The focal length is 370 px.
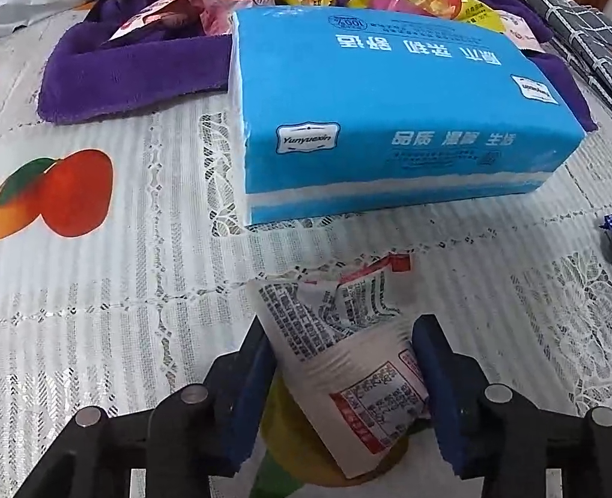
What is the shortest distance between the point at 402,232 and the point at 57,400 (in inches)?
6.18

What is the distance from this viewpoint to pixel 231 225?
14.9 cm

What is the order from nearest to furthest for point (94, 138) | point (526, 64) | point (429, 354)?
1. point (429, 354)
2. point (526, 64)
3. point (94, 138)

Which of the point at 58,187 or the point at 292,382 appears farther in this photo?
the point at 58,187

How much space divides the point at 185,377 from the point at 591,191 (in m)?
0.25

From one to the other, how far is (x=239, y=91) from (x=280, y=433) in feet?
0.36

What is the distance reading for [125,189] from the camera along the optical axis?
153 mm

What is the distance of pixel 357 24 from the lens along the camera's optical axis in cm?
13.1

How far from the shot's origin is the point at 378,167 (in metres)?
0.13

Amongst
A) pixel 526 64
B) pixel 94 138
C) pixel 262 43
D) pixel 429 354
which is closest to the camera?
pixel 429 354

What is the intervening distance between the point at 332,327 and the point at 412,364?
0.03 metres

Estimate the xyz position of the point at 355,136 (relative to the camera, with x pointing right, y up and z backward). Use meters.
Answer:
(0.015, 0.035, -0.111)

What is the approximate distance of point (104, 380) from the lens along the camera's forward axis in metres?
0.11

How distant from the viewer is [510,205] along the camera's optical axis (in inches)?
6.75

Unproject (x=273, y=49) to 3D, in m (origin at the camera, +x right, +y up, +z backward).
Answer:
(-0.013, 0.071, -0.118)

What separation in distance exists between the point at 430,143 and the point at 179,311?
0.11 m

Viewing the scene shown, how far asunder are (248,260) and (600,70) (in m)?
0.38

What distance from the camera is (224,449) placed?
0.222 feet

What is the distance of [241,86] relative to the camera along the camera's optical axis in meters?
0.11

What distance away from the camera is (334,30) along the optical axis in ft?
0.41

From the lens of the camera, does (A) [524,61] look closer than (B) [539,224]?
Yes

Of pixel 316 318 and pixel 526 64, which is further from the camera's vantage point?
pixel 526 64

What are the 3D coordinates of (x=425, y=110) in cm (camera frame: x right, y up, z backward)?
(4.0, 4.7, -11.4)
